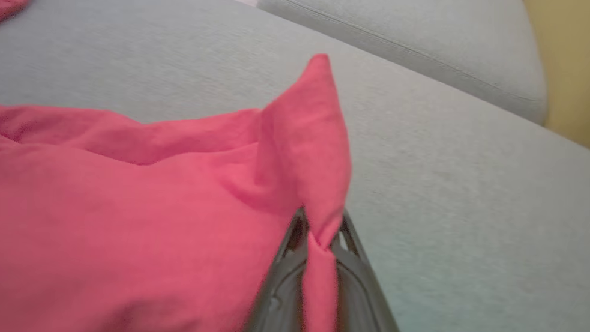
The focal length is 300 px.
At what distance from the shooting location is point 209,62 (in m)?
0.300

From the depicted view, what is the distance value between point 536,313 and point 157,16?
0.443 meters

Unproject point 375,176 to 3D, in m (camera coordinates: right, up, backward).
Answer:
(0.062, -0.008, -0.223)

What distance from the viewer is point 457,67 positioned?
1.595ft

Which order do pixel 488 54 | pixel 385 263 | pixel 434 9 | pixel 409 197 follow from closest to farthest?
pixel 385 263 → pixel 409 197 → pixel 488 54 → pixel 434 9

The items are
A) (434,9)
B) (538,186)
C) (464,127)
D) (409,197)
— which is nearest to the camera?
(409,197)

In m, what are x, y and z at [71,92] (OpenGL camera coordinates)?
(-0.173, 0.056, -0.241)

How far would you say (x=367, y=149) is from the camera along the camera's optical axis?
242mm

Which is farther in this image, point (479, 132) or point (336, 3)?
point (336, 3)

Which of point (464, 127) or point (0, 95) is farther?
point (464, 127)

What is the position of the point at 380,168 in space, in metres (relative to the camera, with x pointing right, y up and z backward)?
(0.067, -0.002, -0.230)

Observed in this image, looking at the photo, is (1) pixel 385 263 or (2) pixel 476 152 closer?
(1) pixel 385 263

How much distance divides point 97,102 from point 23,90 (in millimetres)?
57

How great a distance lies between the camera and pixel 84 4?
0.352 metres

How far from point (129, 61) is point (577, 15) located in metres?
0.858

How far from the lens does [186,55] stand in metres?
0.301

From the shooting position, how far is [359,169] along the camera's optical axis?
225 millimetres

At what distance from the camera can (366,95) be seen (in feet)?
0.991

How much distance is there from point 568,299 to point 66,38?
0.463 meters

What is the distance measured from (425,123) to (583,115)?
14.17 inches

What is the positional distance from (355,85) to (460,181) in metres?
0.143

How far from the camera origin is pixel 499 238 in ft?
0.657

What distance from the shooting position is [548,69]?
59.4 cm
